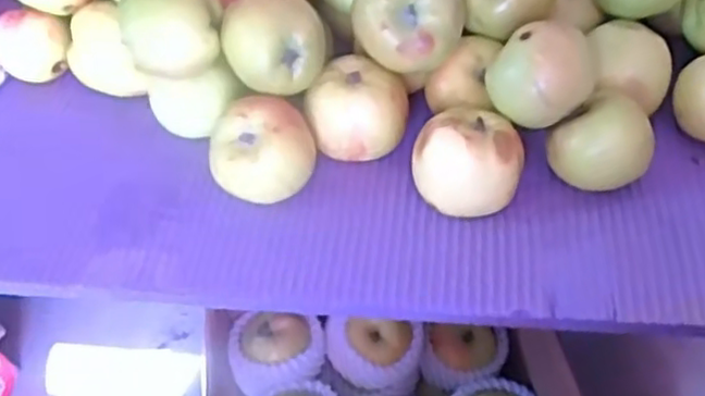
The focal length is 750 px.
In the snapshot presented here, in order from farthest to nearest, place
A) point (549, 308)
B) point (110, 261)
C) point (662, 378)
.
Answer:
point (662, 378)
point (110, 261)
point (549, 308)

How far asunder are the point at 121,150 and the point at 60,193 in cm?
4.8

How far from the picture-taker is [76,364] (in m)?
0.879

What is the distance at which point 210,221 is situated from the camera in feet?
1.542

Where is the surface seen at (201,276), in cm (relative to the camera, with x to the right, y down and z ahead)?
(-8.9, 4.6, 44.2)

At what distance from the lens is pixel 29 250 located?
0.461 meters

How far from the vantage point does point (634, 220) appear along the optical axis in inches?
17.37

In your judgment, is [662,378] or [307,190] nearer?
[307,190]

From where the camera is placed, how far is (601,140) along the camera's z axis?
1.398 feet

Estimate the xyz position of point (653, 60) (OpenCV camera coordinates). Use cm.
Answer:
(18.5, -8.4, 46.1)

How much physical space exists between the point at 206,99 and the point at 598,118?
24.0 cm

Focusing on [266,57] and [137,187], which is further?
[137,187]

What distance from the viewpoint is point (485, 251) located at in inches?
17.20

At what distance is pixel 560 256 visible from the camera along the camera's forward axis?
0.430m

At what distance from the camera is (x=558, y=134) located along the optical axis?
43.4cm

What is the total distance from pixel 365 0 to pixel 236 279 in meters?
0.179

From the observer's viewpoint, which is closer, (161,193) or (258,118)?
(258,118)

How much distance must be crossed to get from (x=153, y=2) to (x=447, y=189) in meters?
0.205

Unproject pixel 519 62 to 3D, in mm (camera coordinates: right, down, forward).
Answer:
(93, -75, 417)

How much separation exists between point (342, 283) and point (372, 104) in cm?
10.8

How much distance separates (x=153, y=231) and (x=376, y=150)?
148mm

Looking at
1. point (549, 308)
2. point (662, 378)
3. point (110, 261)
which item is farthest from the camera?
point (662, 378)

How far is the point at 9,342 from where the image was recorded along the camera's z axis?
0.880 metres
